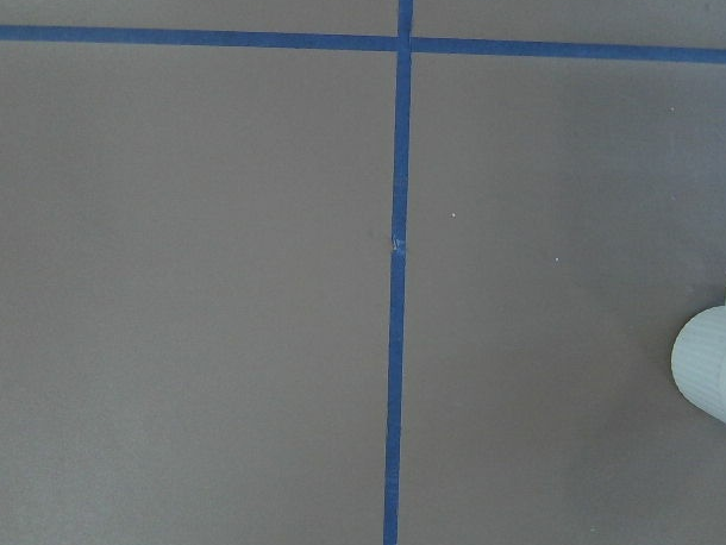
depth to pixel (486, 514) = 15.5 inches
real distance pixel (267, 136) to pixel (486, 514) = 12.0 inches
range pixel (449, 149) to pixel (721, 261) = 8.1 inches
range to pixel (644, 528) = 15.6 inches
